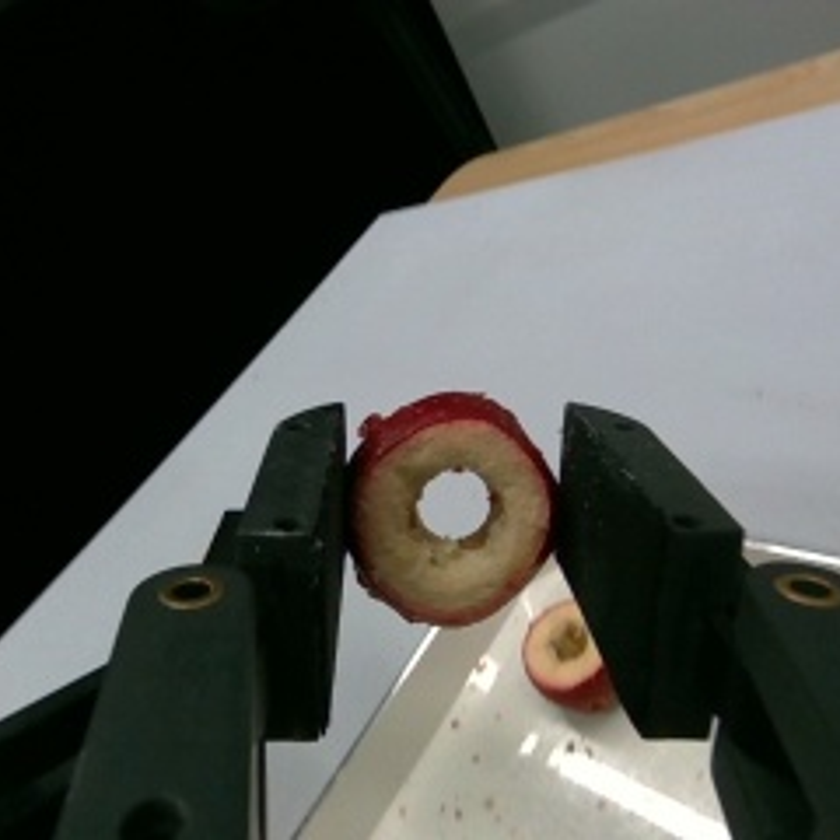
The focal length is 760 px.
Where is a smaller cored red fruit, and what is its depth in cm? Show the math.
Position in the image: (565, 666)
Opposite edges: (541, 613), (585, 712)
Size in pixels = √((585 − 541)² + (712 − 613)²) = 108 px
Real size ≈ 2.8 cm
Distance from the camera = focal length × real size / size in pixels = 760 × 2.8 / 108 = 19.7 cm
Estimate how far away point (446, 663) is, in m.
0.231
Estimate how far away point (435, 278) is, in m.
0.471
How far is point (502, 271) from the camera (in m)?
0.423
